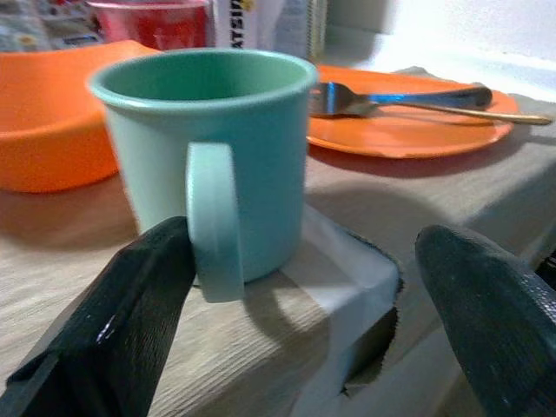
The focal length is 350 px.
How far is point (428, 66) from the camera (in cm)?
43.2
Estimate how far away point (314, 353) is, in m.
0.134
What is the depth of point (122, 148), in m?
0.112
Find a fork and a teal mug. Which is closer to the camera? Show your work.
Fork: at (333, 99), depth ≈ 28.3 cm
Teal mug: at (207, 123), depth ≈ 9.6 cm
Depths: 9.6 < 28.3
Closer to the camera: teal mug
